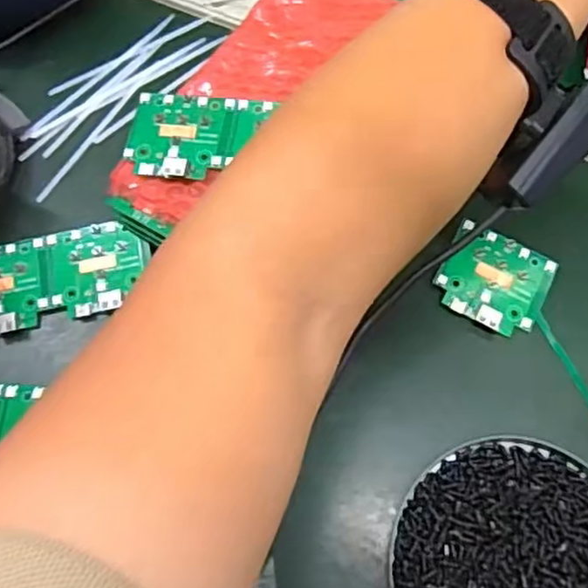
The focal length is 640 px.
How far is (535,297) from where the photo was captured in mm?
354

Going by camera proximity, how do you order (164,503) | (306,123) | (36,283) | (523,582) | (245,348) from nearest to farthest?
(164,503) → (245,348) → (306,123) → (523,582) → (36,283)

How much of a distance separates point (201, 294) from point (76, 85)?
1.051 ft

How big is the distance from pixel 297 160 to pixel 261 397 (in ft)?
0.245

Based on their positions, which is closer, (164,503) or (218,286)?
(164,503)

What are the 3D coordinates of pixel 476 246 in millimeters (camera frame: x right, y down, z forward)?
(106, -29, 360)

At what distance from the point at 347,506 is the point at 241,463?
24.4cm

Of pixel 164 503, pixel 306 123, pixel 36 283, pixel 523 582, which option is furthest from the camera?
pixel 36 283

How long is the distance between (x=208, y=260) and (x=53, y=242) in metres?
0.227

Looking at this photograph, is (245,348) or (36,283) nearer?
(245,348)

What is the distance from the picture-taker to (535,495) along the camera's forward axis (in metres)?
0.302

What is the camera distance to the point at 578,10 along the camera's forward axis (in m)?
0.260

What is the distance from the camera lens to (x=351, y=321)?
23.6 centimetres

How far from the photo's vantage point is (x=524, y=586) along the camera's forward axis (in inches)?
11.41

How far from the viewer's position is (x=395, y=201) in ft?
0.697

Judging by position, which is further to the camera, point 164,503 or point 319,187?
point 319,187

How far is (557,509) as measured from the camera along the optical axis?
0.979 ft

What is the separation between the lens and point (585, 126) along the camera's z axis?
0.285 m

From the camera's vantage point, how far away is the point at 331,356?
231mm

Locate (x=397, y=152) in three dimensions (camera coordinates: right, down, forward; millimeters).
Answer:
(35, -48, 209)

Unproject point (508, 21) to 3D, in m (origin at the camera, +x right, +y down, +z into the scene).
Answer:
(0.087, -0.111, 0.243)

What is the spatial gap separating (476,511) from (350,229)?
166 mm

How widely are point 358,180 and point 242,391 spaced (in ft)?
0.248
